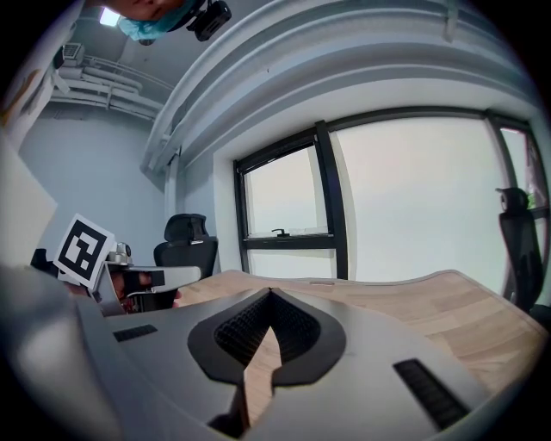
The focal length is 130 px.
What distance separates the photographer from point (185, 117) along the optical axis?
0.76 metres

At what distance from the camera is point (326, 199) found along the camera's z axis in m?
0.83

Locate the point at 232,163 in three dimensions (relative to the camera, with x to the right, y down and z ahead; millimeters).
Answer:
(-433, -613, 1248)

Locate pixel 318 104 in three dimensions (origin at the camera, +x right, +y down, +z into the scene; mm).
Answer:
(274, -742, 632)

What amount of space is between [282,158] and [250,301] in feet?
3.76

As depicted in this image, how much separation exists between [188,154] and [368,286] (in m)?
1.93

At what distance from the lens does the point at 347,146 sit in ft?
2.60

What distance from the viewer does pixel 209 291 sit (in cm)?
55.9

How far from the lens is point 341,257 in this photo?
0.76m

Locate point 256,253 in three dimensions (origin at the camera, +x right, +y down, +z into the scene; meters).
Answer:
(-0.168, 0.299, 1.210)

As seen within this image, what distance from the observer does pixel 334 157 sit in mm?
768

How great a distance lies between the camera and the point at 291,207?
103.5 centimetres

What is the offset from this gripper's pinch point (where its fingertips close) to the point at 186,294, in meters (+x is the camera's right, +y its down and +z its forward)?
(-0.428, 0.301, 0.414)

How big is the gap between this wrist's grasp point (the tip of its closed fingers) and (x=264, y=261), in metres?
1.11

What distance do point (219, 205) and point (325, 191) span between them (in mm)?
856

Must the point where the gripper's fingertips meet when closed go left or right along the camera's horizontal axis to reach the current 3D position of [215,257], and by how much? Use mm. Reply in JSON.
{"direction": "left", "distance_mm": 466}

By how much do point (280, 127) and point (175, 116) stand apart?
168.3cm

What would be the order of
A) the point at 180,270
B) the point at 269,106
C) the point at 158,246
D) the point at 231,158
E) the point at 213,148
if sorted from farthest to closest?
the point at 231,158 > the point at 213,148 > the point at 269,106 > the point at 158,246 > the point at 180,270

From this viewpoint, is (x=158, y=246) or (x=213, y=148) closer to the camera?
(x=158, y=246)

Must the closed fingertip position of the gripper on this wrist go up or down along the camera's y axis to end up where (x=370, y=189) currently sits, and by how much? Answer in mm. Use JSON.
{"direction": "up", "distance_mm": 273}

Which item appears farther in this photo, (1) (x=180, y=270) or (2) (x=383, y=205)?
(2) (x=383, y=205)

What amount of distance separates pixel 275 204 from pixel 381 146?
0.92m

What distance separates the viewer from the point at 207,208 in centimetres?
108.3

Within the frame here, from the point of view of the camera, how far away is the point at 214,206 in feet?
3.36

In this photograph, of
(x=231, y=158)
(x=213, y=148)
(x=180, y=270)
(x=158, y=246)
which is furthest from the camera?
(x=231, y=158)

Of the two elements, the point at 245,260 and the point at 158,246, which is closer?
the point at 158,246

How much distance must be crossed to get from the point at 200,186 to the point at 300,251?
112.1 centimetres
